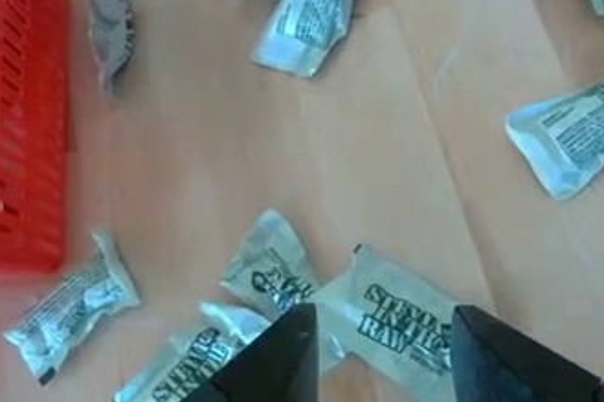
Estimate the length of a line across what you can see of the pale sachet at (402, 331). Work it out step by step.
Actual size ≈ 3.1 cm
Opposite edges: (377, 367), (434, 287)
Apparent size = √((434 - 377)² + (367 - 287)²) = 98 px
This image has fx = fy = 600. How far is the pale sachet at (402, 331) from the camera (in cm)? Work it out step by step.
Distance from the camera = focal length · actual size / apparent size = 600 · 3.1 / 98 = 19.0 cm
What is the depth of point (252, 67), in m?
0.220
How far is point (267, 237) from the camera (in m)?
0.199
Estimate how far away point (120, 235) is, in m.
0.216
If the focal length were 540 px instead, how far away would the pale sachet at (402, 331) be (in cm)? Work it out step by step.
Distance from the camera = focal length · actual size / apparent size = 540 · 3.1 / 98 = 17.1 cm
